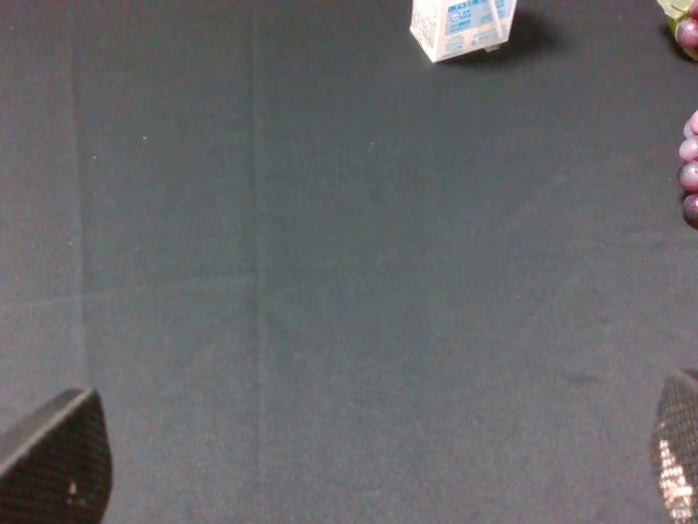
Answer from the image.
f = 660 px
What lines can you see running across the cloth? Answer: Faint straight crease lines run across it, some of them crossing.
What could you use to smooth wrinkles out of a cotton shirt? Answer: A hot iron
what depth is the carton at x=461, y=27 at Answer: The carton at x=461, y=27 sits about 47 cm away.
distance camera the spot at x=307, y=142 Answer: 46 cm, roughly.
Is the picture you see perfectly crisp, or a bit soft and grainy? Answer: It looks a bit soft and grainy.
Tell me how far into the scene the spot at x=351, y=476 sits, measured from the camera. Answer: Close to 35 cm.
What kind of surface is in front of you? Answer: A dark, creased cloth
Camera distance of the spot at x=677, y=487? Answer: It's about 11 cm away.
